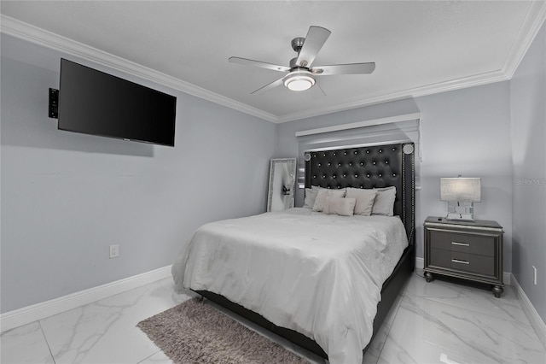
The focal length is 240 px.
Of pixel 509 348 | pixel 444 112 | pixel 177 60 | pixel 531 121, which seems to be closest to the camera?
pixel 509 348

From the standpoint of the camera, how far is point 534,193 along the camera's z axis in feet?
6.39

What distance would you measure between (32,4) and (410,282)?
4.14 meters

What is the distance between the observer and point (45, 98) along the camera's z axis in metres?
2.05

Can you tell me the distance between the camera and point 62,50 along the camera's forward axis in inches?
84.7

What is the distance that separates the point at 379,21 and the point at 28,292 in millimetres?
3477

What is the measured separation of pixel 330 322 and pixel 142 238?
7.28 feet

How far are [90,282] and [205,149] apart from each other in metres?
1.89

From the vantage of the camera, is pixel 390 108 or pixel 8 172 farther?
pixel 390 108

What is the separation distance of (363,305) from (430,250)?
173 cm

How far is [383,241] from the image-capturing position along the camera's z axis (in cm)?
205

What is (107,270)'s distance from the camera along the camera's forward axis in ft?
7.85

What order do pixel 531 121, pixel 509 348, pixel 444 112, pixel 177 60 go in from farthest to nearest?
pixel 444 112 → pixel 177 60 → pixel 531 121 → pixel 509 348

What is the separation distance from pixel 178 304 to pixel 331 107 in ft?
10.8

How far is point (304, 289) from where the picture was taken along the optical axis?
147 centimetres

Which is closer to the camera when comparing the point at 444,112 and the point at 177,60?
the point at 177,60

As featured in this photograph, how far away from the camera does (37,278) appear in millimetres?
2004

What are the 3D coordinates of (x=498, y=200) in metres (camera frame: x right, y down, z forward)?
(2.45, 0.20, 2.64)

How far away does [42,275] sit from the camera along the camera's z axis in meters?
2.03

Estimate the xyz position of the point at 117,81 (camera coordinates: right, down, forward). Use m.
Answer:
(-1.45, -0.93, 2.26)

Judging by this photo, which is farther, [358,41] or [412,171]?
[412,171]

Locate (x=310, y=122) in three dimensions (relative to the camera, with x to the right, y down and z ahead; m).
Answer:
(0.64, -1.02, 4.18)

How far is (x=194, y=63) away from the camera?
8.34 feet
